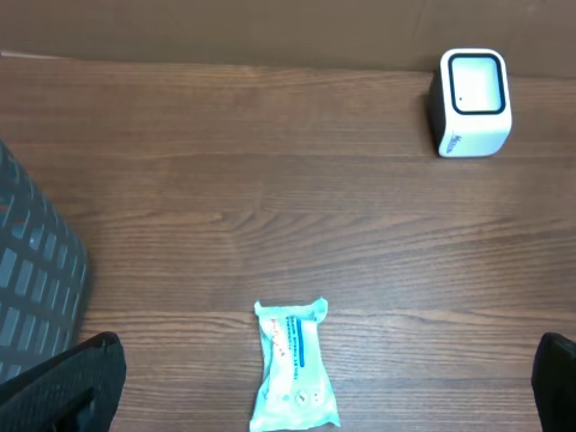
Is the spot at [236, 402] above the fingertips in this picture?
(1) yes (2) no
(2) no

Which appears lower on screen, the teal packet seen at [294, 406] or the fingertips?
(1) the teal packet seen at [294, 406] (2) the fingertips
(1) the teal packet seen at [294, 406]

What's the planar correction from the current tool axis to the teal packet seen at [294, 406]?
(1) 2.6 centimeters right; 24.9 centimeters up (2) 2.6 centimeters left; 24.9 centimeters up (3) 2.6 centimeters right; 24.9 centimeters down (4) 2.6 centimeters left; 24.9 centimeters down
(4) 2.6 centimeters left; 24.9 centimeters down

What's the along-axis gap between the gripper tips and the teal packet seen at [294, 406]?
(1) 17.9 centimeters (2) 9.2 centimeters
(1) 17.9 centimeters

